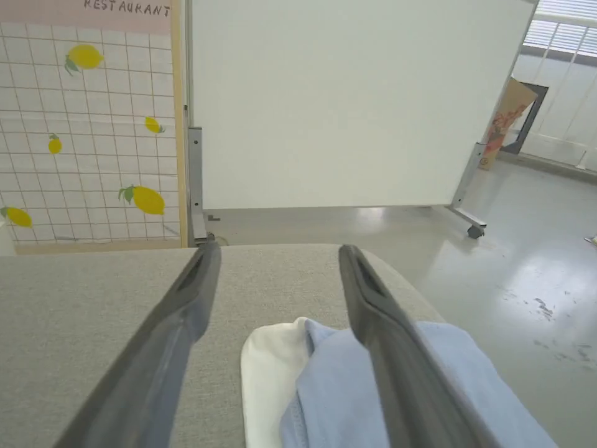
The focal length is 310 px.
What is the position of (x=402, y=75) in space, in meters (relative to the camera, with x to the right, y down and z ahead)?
(0.349, -0.499, 1.063)

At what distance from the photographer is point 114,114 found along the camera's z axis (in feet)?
2.302

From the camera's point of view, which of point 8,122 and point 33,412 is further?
point 8,122

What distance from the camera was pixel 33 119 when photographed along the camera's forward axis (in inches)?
25.63

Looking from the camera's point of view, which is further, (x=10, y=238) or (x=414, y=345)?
(x=10, y=238)

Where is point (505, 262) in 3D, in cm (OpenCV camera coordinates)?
(73.3, 13.8, 115.2)

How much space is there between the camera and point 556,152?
2322mm

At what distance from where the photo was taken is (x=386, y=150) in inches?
47.03

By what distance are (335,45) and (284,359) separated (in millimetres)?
956

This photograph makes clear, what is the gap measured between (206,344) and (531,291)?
1109mm

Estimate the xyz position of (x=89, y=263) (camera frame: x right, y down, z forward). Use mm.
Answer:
(-256, 49, 353)

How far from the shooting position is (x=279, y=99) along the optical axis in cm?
97.6

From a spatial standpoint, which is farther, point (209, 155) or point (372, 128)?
point (372, 128)

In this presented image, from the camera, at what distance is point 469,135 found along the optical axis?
1.272m

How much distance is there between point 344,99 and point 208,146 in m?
0.479

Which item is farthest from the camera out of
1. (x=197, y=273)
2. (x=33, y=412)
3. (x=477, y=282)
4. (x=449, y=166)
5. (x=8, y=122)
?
(x=449, y=166)

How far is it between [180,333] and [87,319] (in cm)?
27.2

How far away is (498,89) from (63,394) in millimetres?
1493

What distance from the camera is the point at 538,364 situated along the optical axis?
767 mm

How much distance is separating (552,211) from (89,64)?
2.013 metres

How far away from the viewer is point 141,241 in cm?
88.7

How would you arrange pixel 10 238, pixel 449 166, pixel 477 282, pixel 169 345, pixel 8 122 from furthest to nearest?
pixel 449 166 → pixel 477 282 → pixel 10 238 → pixel 8 122 → pixel 169 345

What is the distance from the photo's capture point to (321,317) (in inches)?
13.39
